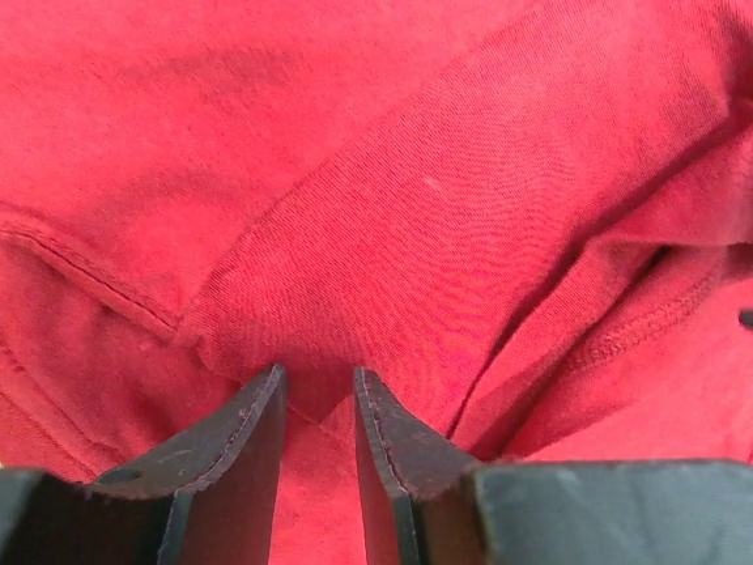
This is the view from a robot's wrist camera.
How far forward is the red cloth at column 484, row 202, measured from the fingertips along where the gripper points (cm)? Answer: 4.0 cm
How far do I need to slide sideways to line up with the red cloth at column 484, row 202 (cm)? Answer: 4.9 cm to the right
